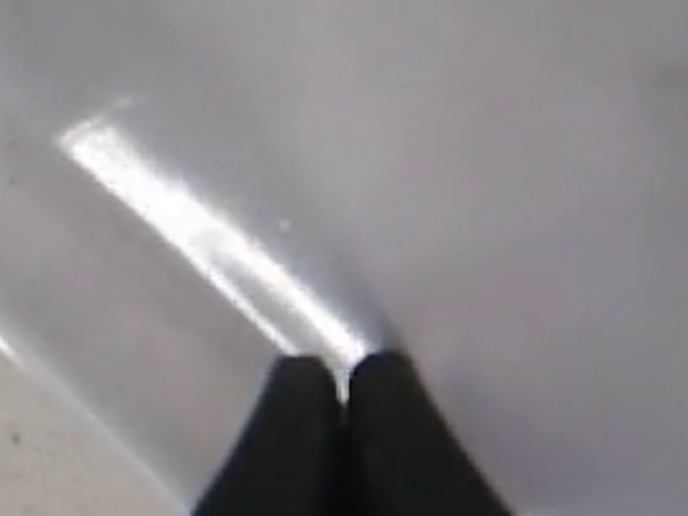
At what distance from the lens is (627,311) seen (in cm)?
11.0

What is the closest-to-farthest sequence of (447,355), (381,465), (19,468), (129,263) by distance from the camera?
(381,465) < (447,355) < (129,263) < (19,468)

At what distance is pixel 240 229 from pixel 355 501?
4.2cm

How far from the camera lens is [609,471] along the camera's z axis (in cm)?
11.7

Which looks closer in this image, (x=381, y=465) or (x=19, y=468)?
(x=381, y=465)

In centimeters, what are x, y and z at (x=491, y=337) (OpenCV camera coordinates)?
(1.4, 0.7, 11.9)

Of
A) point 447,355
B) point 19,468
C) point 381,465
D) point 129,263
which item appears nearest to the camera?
point 381,465

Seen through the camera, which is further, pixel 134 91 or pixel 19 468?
pixel 19 468

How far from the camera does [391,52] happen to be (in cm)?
11.5

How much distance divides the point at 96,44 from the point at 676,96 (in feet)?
0.219

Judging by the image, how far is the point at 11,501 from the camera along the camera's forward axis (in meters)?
0.180

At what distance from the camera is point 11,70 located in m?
0.148

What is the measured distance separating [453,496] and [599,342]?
0.027m

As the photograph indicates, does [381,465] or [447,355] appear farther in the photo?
[447,355]

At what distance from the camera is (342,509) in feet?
0.334

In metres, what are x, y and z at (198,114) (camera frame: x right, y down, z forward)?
(-0.015, -0.015, 0.132)

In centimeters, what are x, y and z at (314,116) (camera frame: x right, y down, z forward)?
(-0.3, -1.4, 12.3)

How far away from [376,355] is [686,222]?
0.031 metres

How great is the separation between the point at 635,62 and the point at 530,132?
0.48 inches

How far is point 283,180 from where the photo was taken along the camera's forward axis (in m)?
0.128

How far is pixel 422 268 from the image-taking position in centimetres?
12.1

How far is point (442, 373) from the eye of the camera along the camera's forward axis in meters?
0.125
